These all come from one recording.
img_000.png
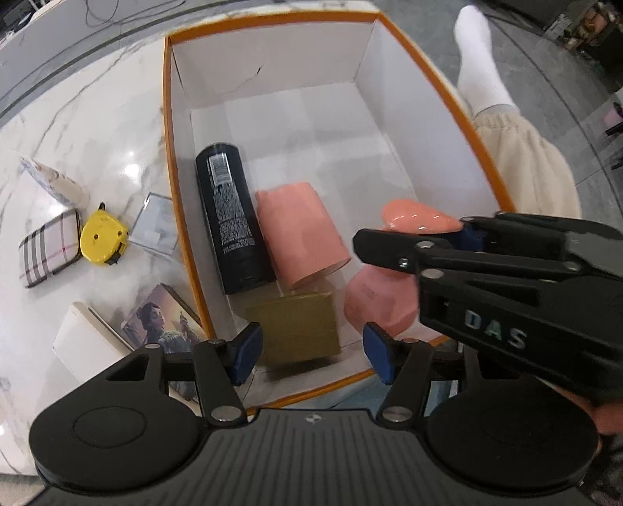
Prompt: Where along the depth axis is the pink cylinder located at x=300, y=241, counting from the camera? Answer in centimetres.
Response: 20 centimeters

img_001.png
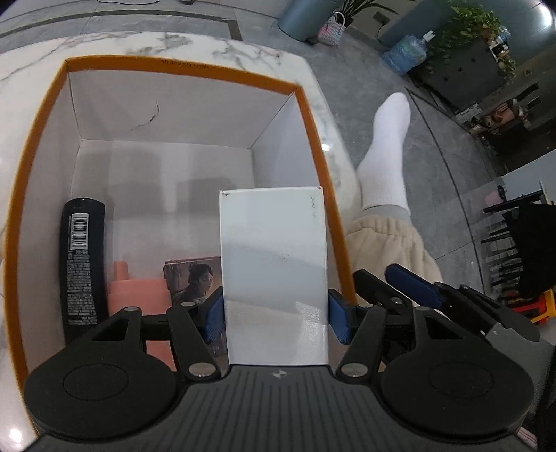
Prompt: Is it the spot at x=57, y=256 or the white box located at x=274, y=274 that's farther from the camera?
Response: The spot at x=57, y=256

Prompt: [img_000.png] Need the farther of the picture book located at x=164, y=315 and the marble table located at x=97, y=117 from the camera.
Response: The marble table

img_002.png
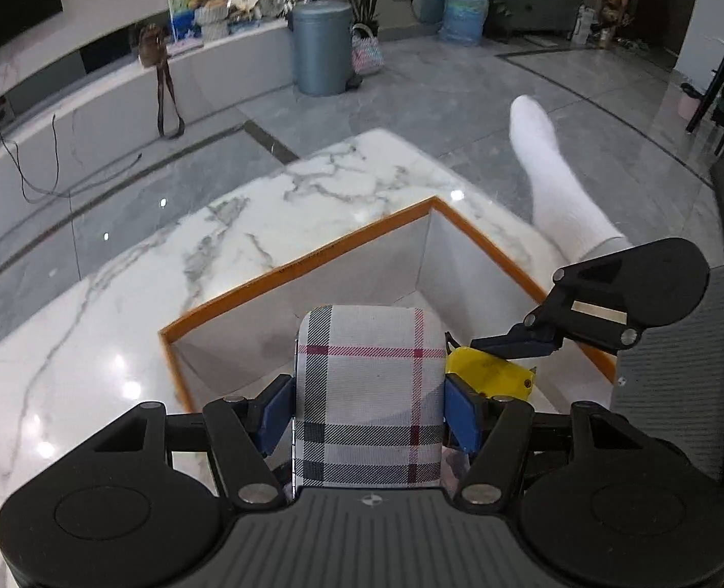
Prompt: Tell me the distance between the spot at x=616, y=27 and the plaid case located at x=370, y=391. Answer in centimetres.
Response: 459 centimeters

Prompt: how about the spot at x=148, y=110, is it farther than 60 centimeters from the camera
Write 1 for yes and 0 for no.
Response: 1

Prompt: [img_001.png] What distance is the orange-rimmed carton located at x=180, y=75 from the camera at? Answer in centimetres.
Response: 17 centimeters

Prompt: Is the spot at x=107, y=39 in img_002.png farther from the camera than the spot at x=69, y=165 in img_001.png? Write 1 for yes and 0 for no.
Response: 1

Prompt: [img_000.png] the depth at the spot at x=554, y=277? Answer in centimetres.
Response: 7 centimeters

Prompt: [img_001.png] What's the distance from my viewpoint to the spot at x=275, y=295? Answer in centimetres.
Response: 13 centimeters

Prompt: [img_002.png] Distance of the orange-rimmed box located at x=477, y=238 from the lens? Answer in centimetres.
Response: 25 centimeters

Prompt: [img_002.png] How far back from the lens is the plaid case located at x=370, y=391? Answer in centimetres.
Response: 14 centimeters

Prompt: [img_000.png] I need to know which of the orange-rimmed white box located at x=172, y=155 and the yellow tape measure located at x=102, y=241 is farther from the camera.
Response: The yellow tape measure

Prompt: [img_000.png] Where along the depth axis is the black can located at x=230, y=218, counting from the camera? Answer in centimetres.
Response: 22 centimeters

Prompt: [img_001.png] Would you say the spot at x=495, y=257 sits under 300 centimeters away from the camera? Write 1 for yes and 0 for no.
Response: 1

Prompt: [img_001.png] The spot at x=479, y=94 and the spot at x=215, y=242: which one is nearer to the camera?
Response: The spot at x=215, y=242

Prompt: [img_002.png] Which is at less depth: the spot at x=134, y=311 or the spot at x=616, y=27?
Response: The spot at x=134, y=311

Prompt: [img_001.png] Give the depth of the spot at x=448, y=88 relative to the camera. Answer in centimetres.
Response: 206 centimeters

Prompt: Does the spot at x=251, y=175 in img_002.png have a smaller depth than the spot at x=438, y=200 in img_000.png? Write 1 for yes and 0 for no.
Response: 0

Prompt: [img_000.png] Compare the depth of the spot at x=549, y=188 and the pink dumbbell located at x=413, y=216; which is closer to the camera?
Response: The pink dumbbell located at x=413, y=216

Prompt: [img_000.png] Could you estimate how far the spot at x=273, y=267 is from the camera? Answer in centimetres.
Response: 23 centimeters

